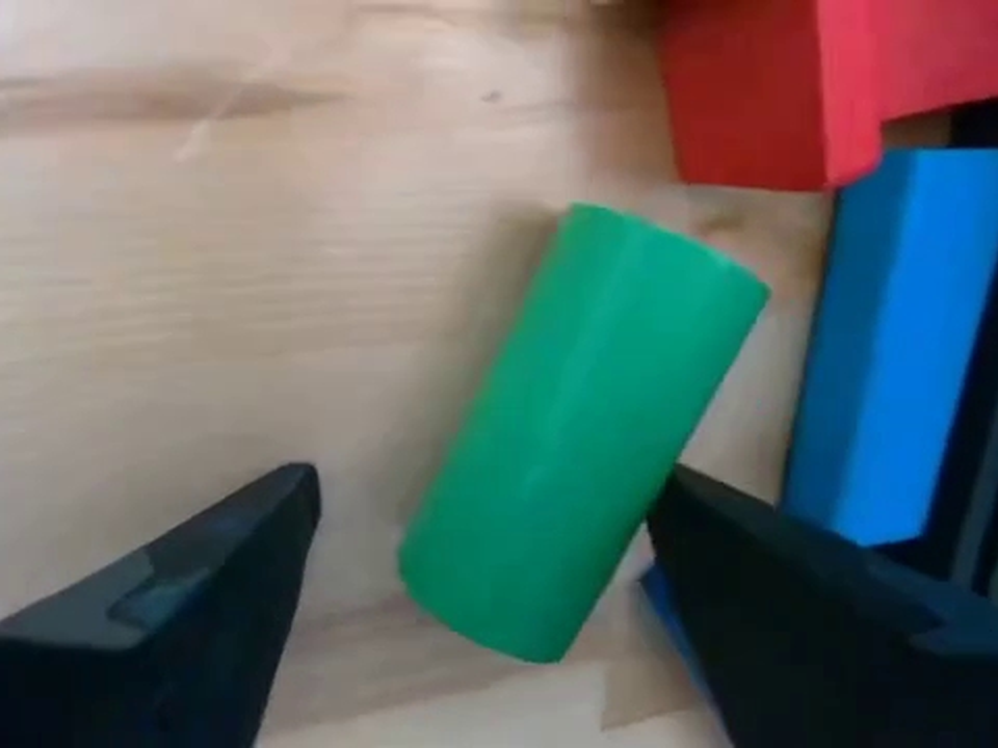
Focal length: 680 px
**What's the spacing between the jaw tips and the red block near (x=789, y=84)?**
6.9 cm

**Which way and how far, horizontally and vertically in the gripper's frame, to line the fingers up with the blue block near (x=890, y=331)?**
6.4 cm right; 2.4 cm up

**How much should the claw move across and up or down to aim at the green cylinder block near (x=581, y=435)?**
0.9 cm right; 1.9 cm up

